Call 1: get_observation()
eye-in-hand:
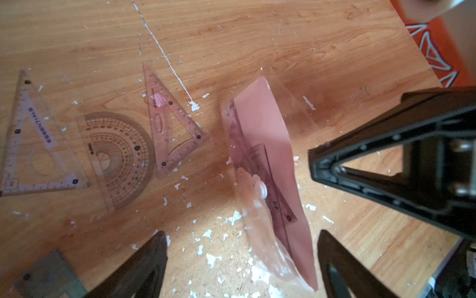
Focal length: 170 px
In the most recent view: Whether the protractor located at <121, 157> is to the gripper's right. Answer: No
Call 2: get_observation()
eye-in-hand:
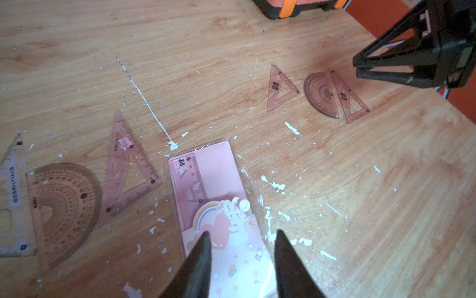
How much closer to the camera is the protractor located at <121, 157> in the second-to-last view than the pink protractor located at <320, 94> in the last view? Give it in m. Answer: 0.131
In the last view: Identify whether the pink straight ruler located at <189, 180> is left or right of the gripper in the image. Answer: left
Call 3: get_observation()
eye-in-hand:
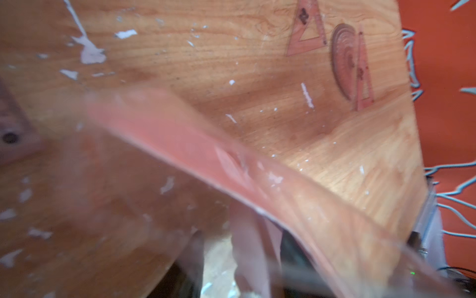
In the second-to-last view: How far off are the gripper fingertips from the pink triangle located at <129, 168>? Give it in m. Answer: 0.165
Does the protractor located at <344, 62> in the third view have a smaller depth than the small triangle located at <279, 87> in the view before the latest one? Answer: Yes
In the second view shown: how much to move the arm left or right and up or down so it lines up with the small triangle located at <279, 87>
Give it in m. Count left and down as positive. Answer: (-0.068, -0.039)
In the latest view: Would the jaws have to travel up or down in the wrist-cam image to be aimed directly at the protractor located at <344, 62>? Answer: up
